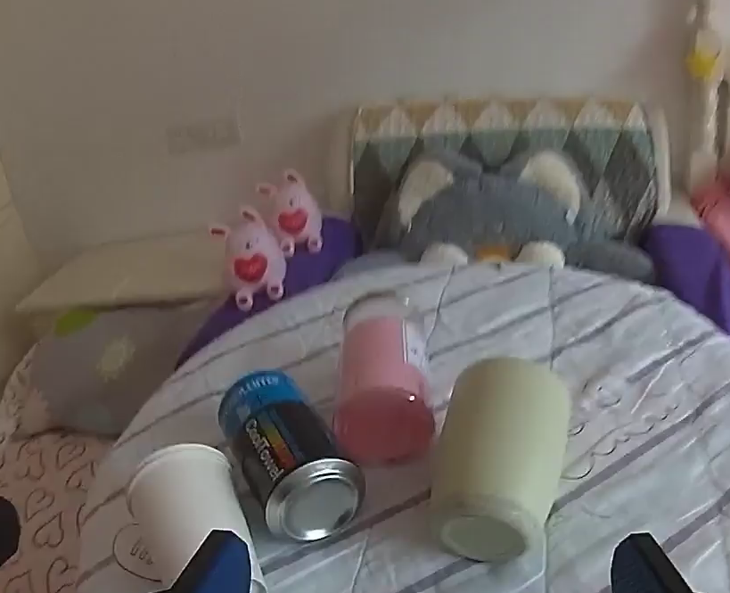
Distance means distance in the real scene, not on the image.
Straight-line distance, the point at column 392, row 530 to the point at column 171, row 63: 1539 mm.
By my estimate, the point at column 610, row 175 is 1068 mm from the camera.
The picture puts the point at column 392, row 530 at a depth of 314 mm.
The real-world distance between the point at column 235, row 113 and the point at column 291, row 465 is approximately 1381 mm.
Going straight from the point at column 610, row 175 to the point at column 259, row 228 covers 716 mm.
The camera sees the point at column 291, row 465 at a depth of 296 mm.
